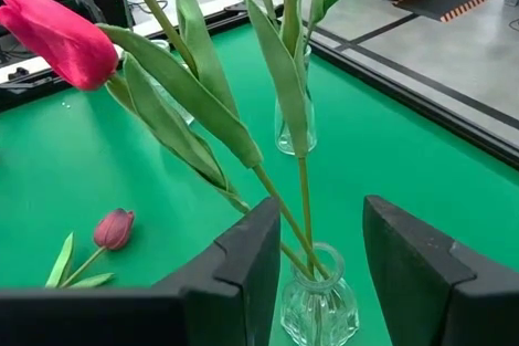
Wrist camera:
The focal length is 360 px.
Reading the image line by line, starting at the top like a page of text, which of the bright red tulip at x=55, y=32 or the leaf at x=61, y=269 comes earlier?
(A) the bright red tulip (B) the leaf
(A) the bright red tulip
Is the claim 'the leaf at x=61, y=269 is nearer the camera than the bright red tulip at x=55, y=32' true?
(A) no (B) yes
(A) no
If y grows downward from the top of the photo, does the leaf at x=61, y=269 have a smaller y than the bright red tulip at x=55, y=32?
(A) no (B) yes
(A) no
Rebuilding this photo as paper cutout layers, should the leaf at x=61, y=269 be placed in front of the bright red tulip at x=55, y=32?
(A) no (B) yes
(A) no
Is it wrong to say that the leaf at x=61, y=269 sits right of the green flower stem at x=186, y=53 from the camera's point of view?
(A) yes (B) no
(A) yes
Is this statement true or false: the green flower stem at x=186, y=53 is not to the right of the leaf at x=61, y=269?
(A) true (B) false
(B) false
